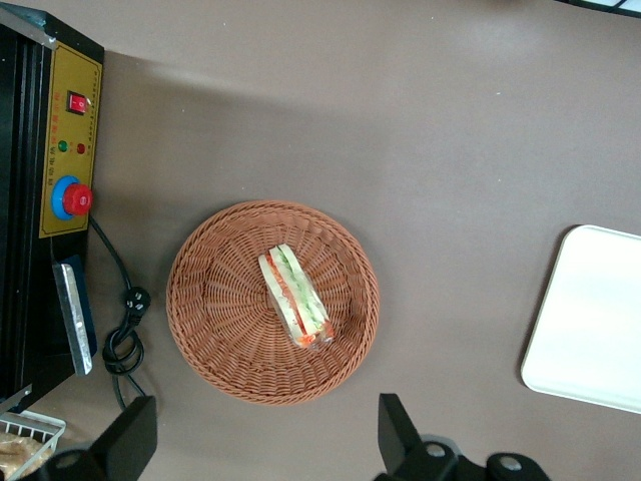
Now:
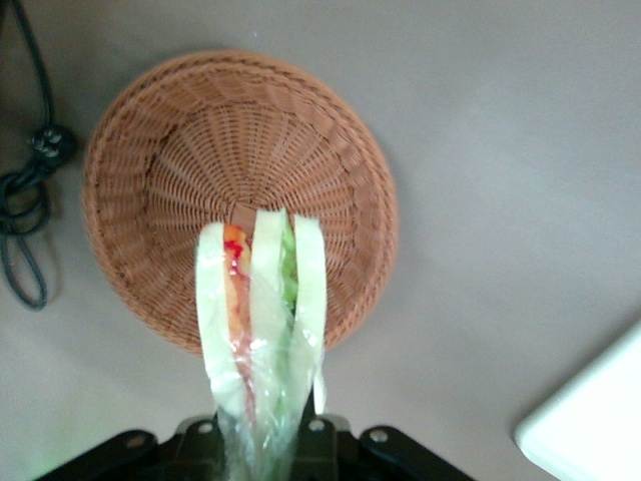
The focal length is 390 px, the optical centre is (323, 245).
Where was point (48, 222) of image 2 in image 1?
[143, 357]
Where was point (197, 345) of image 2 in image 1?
[274, 396]
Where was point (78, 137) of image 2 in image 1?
[150, 291]
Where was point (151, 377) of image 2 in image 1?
[247, 444]
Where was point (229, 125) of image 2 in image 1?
[246, 246]
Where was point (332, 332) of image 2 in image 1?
[358, 349]
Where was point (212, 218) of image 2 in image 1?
[255, 308]
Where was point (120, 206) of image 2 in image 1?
[193, 323]
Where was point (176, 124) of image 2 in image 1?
[213, 258]
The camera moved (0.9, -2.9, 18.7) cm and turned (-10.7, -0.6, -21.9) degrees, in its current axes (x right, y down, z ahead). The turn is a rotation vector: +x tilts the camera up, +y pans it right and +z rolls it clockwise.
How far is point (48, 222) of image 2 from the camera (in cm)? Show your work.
Match in image 1: (143, 357)
Lens distortion: small
Corrected for the turn = (143, 357) rotated by (10.7, 0.6, 21.9) degrees = (137, 211)
Parallax in x = 137 - 48 = 89 px
Pixels from centre = 137 - 323 = -186 px
Depth = (focal length * move right - pixels from centre * move ahead) / parallax = (390 * 0.9 - (-186) * 18.7) / 89 = (351 - (-3478.2)) / 89 = 3829.2 / 89 = 43.0 cm
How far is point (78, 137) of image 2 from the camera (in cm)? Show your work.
Match in image 1: (150, 291)
Lens distortion: small
Corrected for the turn = (150, 291) rotated by (10.7, 0.6, 21.9) degrees = (162, 152)
Parallax in x = 162 - 78 = 84 px
Pixels from centre = 162 - 323 = -161 px
Depth = (focal length * move right - pixels from centre * move ahead) / parallax = (390 * 0.9 - (-161) * 18.7) / 84 = (351 - (-3010.7)) / 84 = 3361.7 / 84 = 40.0 cm
